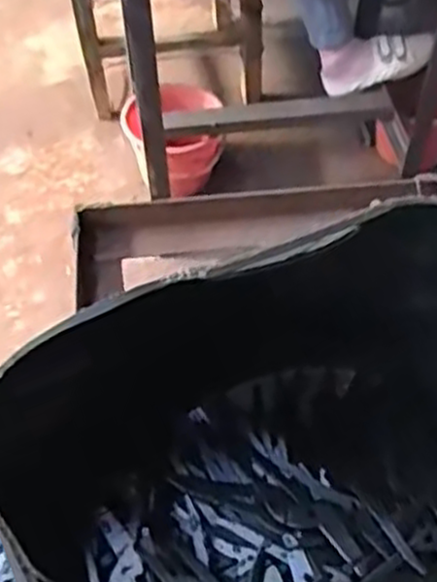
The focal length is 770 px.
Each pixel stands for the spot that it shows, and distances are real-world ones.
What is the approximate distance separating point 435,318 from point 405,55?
121.9 centimetres

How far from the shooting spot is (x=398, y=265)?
1.685 ft

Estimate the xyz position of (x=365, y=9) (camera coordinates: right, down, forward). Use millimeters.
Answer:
(308, -588, 1594)

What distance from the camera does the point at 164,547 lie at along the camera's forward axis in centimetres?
50.2

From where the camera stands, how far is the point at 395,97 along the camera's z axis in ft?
5.395

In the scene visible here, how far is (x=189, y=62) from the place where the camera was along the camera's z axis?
189.9cm

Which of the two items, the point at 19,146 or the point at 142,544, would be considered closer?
the point at 142,544

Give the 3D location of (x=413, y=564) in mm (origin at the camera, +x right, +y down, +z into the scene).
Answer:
(122, 171, 477)

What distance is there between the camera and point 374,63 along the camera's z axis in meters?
1.629

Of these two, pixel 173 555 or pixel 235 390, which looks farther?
pixel 235 390

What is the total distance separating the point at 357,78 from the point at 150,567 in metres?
1.375

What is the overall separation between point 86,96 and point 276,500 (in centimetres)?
161.0

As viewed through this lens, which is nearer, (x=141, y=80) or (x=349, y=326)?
(x=349, y=326)

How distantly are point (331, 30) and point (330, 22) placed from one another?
0.022m

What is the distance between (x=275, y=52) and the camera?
2.121m

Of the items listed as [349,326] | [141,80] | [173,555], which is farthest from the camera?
[141,80]

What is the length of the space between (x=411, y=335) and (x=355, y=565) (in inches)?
6.57

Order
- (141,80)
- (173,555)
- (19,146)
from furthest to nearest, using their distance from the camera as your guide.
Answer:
(19,146)
(141,80)
(173,555)

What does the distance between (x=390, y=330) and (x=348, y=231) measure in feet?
0.447

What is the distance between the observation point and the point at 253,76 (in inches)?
74.03

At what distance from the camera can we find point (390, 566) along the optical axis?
47.7 centimetres

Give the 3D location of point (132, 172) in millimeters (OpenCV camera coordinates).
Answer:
(-196, -274, 1786)

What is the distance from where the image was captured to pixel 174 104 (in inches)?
66.37
